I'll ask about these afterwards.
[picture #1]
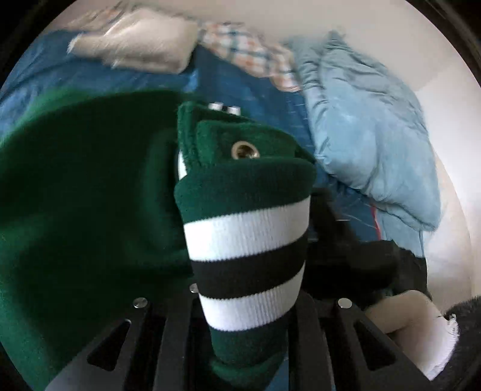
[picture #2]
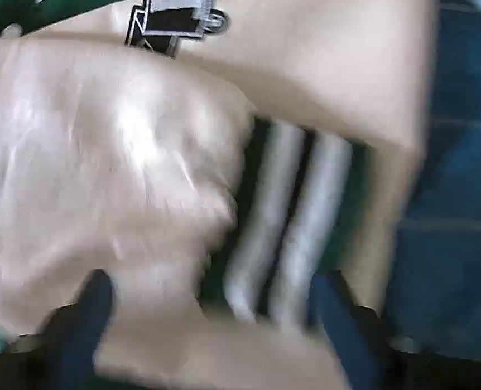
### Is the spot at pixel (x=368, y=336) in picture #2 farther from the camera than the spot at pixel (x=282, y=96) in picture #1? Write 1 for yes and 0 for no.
0

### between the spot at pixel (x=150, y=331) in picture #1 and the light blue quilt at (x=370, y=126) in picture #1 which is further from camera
the light blue quilt at (x=370, y=126) in picture #1

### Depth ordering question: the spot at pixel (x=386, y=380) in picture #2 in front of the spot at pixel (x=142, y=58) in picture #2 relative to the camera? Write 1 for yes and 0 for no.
1

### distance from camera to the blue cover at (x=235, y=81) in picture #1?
38.9 centimeters

